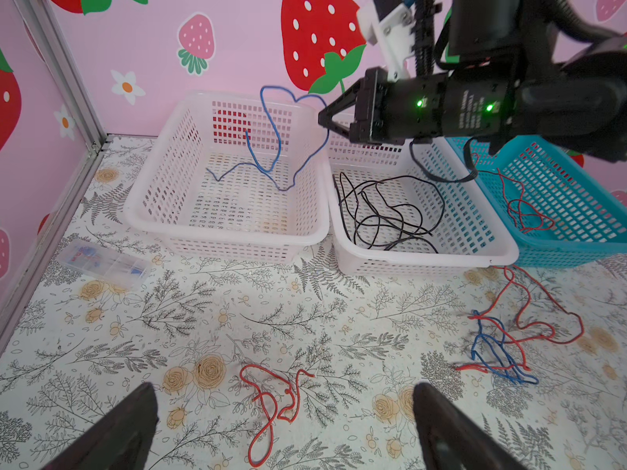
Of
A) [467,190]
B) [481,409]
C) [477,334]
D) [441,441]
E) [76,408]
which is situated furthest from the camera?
[467,190]

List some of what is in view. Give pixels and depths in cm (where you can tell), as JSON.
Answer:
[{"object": "flowered table", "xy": [207, 325], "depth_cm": 34.3}, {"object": "basketed red wire", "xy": [524, 208]}]

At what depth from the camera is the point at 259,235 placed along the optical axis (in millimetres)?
322

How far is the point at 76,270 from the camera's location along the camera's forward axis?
337 millimetres

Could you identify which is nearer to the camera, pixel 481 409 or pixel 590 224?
pixel 481 409

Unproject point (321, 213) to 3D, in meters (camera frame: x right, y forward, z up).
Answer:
(0.009, 0.364, 0.026)

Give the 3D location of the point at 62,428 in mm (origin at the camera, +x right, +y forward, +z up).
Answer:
(-269, 245, -193)

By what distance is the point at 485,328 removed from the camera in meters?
0.433

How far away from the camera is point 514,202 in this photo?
0.654 meters

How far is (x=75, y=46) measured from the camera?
0.455 m

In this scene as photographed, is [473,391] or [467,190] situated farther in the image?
[467,190]

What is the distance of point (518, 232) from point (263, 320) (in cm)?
39.1

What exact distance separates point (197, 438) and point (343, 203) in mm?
415

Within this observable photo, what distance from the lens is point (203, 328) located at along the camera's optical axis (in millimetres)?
339

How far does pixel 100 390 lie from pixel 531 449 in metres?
0.519

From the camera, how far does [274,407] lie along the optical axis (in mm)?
303

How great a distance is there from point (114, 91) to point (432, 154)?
66.4cm

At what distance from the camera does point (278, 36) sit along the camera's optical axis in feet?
1.700
